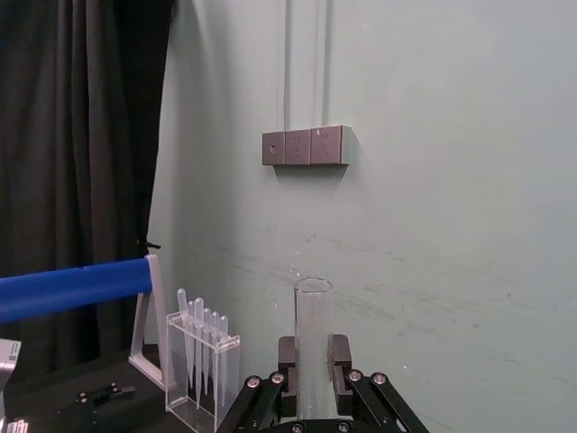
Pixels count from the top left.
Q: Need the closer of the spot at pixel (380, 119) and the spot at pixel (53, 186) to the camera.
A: spot at pixel (380, 119)
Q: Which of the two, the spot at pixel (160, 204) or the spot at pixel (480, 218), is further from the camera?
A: spot at pixel (160, 204)
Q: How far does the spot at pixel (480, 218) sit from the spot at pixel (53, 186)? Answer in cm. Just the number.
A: 110.5
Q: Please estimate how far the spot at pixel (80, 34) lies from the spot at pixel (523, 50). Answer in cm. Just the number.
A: 105.5
